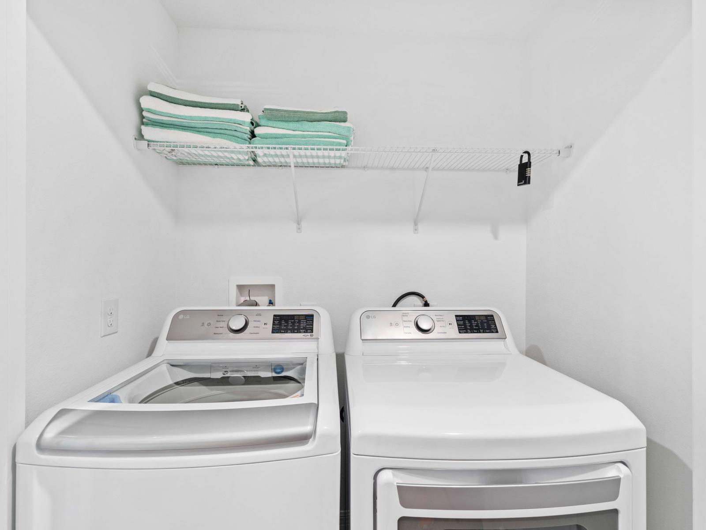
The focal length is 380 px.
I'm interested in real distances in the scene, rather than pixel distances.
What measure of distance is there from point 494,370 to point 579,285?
48 centimetres

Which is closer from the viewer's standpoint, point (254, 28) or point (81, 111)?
point (81, 111)

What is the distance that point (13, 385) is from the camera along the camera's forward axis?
83 cm

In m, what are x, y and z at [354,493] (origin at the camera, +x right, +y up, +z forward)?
(0.00, -0.50, 0.83)

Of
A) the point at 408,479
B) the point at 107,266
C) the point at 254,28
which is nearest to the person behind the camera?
the point at 408,479

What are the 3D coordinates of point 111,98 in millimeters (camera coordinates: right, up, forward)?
(-774, 534, 1205)

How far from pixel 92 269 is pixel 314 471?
0.87m

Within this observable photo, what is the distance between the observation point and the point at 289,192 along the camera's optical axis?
1.74m

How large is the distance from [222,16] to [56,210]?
1172 mm

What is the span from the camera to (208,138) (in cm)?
141

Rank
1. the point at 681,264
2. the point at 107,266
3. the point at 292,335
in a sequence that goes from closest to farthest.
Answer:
the point at 681,264 < the point at 107,266 < the point at 292,335

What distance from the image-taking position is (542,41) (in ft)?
5.41

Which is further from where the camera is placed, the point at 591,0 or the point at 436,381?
the point at 591,0

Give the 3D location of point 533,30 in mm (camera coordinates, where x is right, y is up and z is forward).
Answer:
(822, 1069, 1715)

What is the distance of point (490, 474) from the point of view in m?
0.83

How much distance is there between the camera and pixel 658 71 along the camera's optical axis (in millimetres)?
1033

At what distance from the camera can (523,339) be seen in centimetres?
183

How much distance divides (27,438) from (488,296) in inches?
66.6

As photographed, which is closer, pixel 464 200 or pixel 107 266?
pixel 107 266

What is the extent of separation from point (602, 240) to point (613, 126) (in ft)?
1.20

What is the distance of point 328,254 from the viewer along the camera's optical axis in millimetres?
1761

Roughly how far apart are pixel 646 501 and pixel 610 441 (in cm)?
39

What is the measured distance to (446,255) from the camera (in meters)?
1.79
